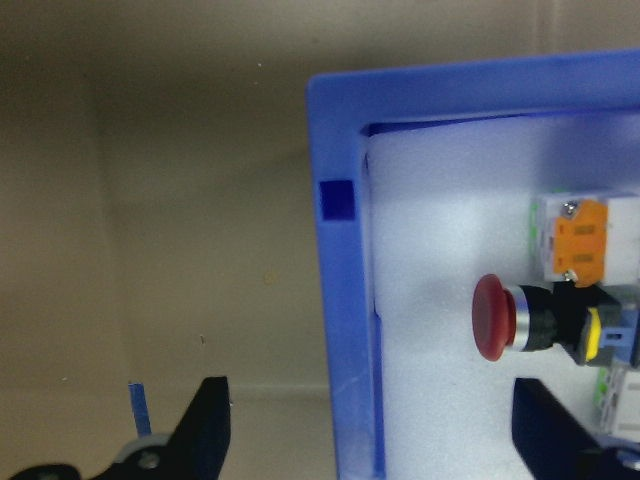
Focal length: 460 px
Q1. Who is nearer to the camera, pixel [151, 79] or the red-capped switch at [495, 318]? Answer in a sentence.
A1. Of pixel [151, 79] and the red-capped switch at [495, 318], the one in front from the camera's view is the red-capped switch at [495, 318].

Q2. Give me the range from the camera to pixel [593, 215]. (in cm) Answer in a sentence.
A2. Pixel [593, 215] sits 18.4 cm from the camera.

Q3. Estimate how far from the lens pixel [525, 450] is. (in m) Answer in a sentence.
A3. The camera is separated from pixel [525, 450] by 0.132 m.

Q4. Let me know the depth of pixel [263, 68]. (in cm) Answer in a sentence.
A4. From where the picture was taken, pixel [263, 68] is about 24.2 cm away.

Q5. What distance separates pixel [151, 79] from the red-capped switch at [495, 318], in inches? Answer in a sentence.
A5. The segment joining pixel [151, 79] and the red-capped switch at [495, 318] has a length of 8.3 in.

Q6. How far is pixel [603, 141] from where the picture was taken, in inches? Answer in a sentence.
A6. The depth of pixel [603, 141] is 8.4 in.

